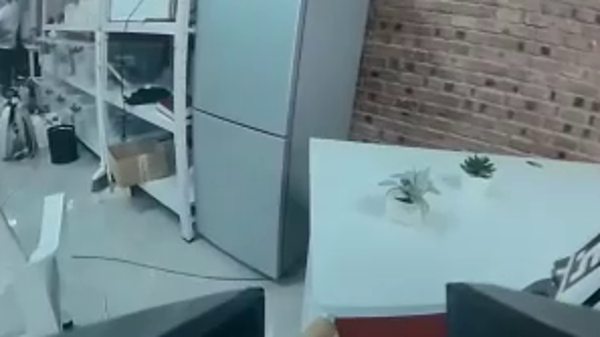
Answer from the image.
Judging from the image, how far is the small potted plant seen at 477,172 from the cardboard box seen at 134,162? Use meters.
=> 1.544 m.
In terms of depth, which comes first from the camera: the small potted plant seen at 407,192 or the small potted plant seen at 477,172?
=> The small potted plant seen at 407,192.
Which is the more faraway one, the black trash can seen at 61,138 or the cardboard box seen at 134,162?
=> The black trash can.
